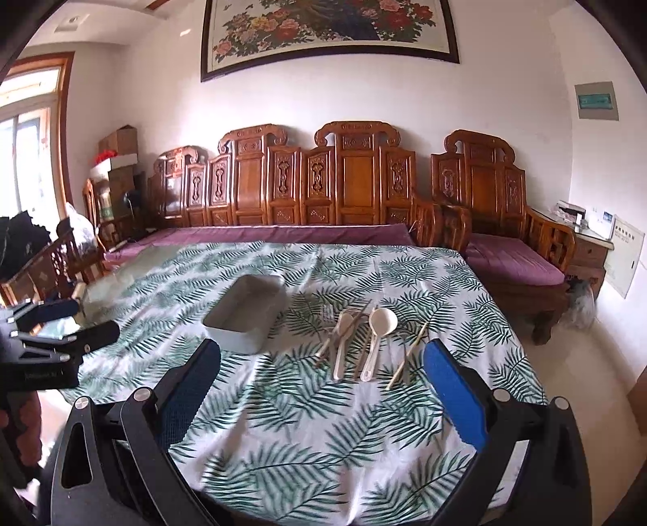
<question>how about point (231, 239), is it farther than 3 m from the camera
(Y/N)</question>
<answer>N</answer>
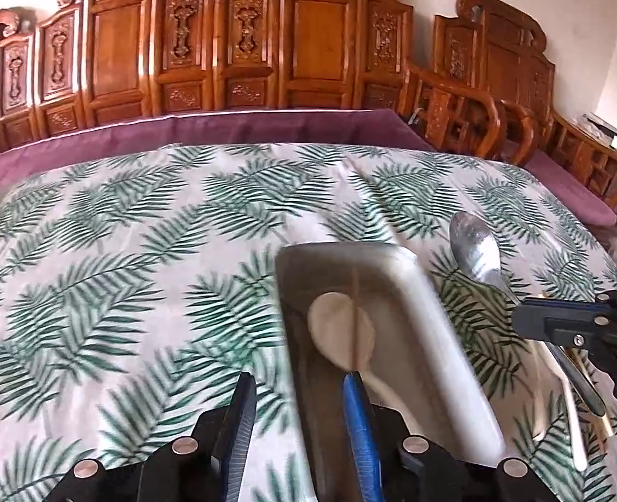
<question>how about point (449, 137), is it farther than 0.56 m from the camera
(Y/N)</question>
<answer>Y</answer>
